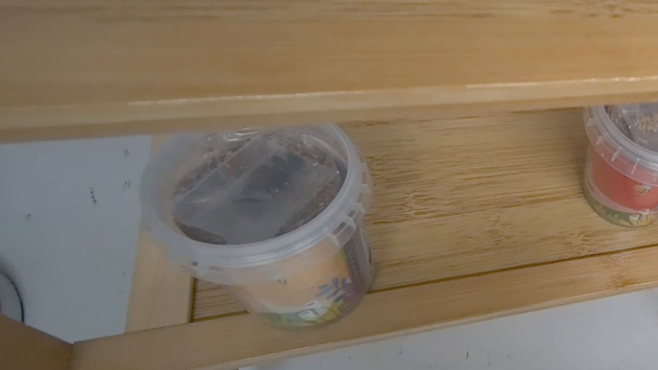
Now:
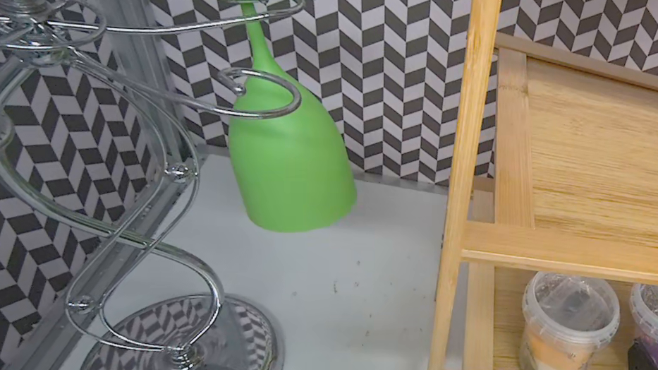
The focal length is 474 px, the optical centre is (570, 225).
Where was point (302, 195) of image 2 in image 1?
out of view
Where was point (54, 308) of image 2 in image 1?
out of view
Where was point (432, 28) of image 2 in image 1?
out of view
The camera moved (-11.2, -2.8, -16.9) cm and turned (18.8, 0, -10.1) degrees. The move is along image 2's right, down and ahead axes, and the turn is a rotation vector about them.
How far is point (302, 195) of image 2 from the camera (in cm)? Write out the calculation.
Same point in image 1: out of view, so can't triangulate
Depth ≈ 38.5 cm
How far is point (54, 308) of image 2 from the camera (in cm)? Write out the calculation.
Same point in image 1: out of view, so can't triangulate
Depth ≈ 47.1 cm
